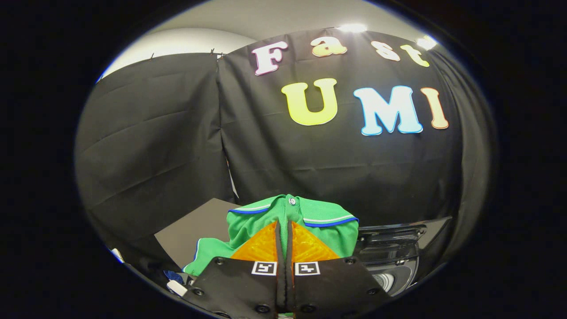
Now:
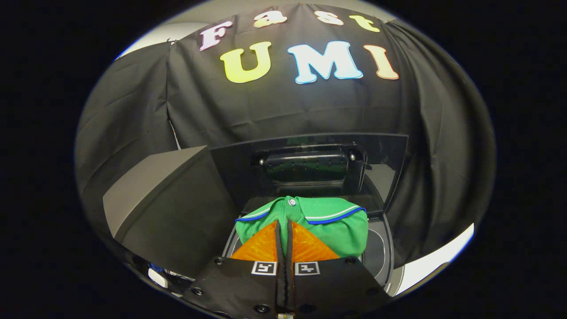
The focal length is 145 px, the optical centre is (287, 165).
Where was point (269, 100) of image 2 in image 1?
[335, 149]
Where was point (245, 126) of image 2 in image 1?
[307, 172]
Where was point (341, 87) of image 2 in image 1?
[402, 141]
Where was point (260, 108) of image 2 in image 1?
[325, 156]
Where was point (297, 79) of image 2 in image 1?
[364, 131]
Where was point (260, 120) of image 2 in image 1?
[323, 168]
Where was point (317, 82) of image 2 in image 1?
[382, 135]
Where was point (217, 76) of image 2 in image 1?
[279, 112]
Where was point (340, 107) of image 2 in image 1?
[399, 162]
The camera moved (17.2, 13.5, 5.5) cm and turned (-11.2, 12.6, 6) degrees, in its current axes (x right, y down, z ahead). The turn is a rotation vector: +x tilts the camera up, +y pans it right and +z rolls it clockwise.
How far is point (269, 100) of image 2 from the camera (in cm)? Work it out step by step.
Same point in image 1: (335, 149)
Lens distortion: too large to triangulate
Estimated depth ≈ 71.7 cm
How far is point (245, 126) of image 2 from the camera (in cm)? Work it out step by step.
Same point in image 1: (307, 172)
Lens distortion: too large to triangulate
Estimated depth ≈ 80.6 cm
